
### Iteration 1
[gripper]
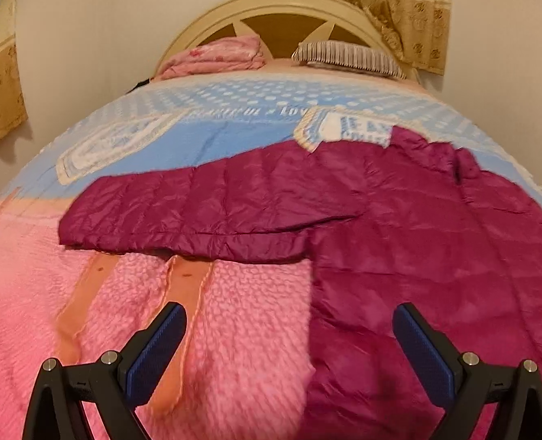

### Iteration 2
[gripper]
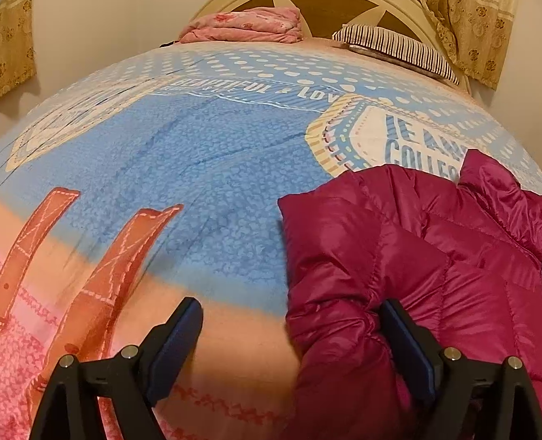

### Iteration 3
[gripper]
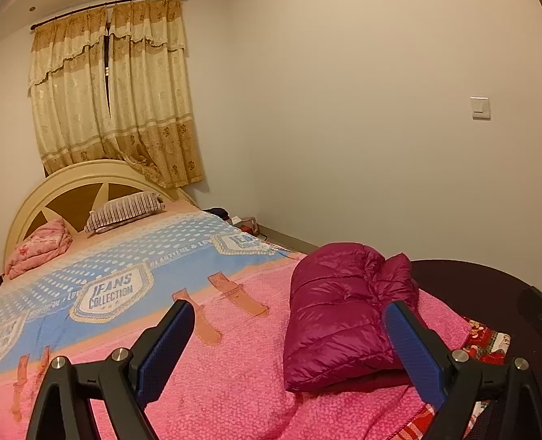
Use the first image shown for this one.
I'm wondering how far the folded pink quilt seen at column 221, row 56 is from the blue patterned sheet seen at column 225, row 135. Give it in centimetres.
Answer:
I'd say 95.9 cm.
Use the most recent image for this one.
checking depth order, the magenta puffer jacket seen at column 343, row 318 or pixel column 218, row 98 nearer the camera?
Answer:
The magenta puffer jacket seen at column 343, row 318.
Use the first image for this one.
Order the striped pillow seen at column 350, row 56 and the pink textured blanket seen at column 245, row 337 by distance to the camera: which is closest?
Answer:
The closer one is the pink textured blanket.
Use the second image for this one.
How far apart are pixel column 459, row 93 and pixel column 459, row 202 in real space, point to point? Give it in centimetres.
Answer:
109.1 cm
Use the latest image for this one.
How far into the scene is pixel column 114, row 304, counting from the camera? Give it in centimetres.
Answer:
Around 60.3 cm.
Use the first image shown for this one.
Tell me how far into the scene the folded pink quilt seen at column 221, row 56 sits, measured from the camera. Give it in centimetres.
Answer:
The depth is 106.0 cm.
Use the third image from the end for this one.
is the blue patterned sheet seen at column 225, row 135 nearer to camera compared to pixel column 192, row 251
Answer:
no
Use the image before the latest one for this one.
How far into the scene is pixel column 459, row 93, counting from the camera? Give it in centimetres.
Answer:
I'd say 76.3 cm.
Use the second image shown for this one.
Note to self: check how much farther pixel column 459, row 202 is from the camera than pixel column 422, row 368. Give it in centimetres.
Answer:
Pixel column 459, row 202 is 8.1 cm farther back.
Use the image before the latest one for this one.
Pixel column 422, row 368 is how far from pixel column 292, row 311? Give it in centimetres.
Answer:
It's about 6.0 cm.
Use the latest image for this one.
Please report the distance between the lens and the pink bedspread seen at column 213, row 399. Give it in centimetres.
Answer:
Roughly 29.4 cm from the viewpoint.
